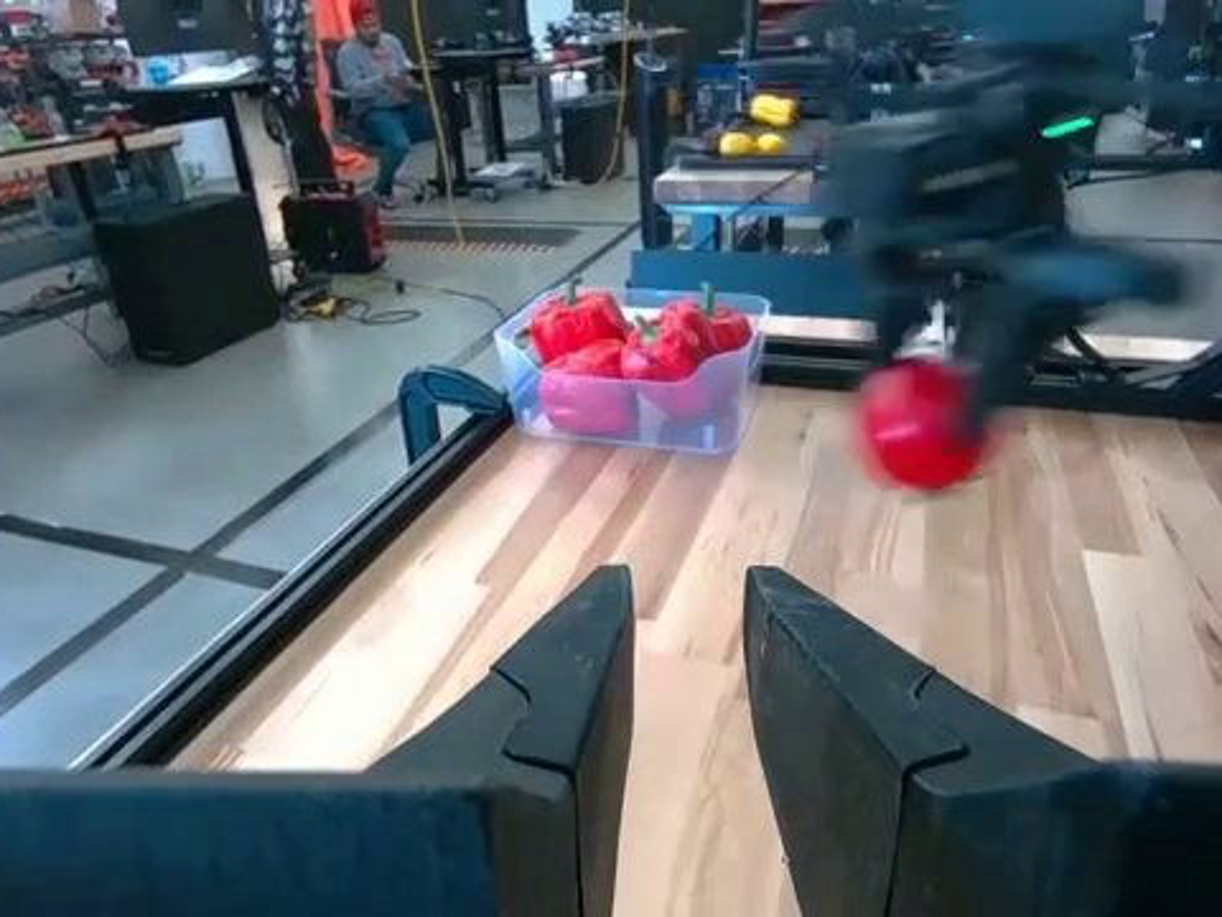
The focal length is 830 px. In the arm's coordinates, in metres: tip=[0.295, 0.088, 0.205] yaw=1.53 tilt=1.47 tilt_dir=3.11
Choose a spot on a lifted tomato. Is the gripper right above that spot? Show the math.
Lifted tomato: at (920, 424)
Spot straight below the gripper: below the image
Offset right in the image ≈ 0.110 m
Offset up in the image ≈ 0.230 m
Image right, in the arm's axes = (cos(yaw), sin(yaw)) = (cos(1.53), sin(1.53)) = (0.041, 0.999)
Image up, in the arm's axes = (-sin(yaw), cos(yaw)) = (-0.999, 0.041)
Move = offset right × image right + offset up × image up = 0.110 × (0.041, 0.999) + 0.230 × (-0.999, 0.041) = (-0.225, 0.119) m
Goal = tip + move = (0.295, 0.088) + (-0.225, 0.119) = (0.070, 0.207) m
Distance to move = √((-0.225)² + 0.119²) = 0.255 m
Lined up (within 0.02 m)? 0.255 ≥ 0.02, so no
